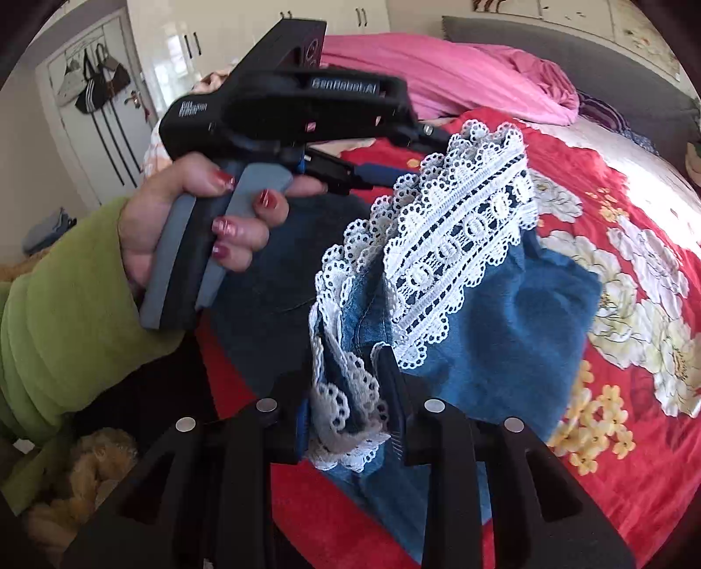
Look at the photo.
What's the distance from my viewpoint to the spot at (x=414, y=392), in cm? No need to be exact.
=> 9
Determine whether the spot at (x=470, y=401) is located at a distance greater than 5.4 cm from the camera.
=> Yes
Estimate depth: the spot at (x=217, y=414). In cm, please. No need to be exact.
=> 17
Can you tell if the spot at (x=551, y=277) is closer to the camera than the spot at (x=161, y=205)?
=> No
Which would the camera see as farther away: the spot at (x=426, y=229) or the spot at (x=354, y=62)?
=> spot at (x=354, y=62)
